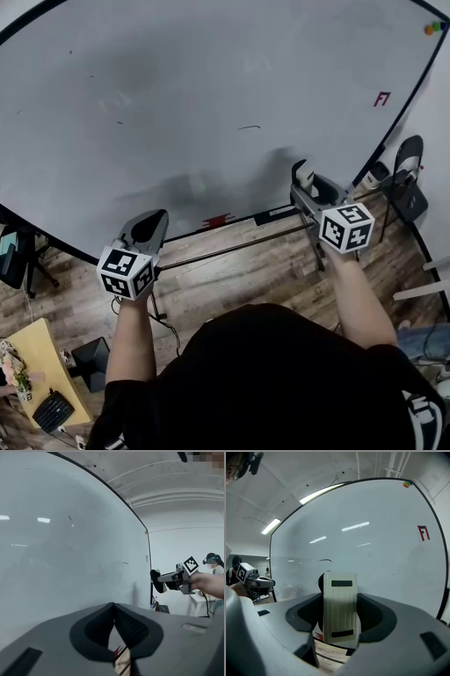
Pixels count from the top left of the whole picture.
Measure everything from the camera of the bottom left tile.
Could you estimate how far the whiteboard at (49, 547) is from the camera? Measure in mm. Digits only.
126
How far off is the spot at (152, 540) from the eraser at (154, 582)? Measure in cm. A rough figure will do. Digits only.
182
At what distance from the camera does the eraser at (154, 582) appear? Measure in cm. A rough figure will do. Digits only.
33
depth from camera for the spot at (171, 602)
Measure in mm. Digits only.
1391
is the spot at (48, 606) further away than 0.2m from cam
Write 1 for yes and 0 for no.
0
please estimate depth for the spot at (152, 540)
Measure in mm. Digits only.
1792
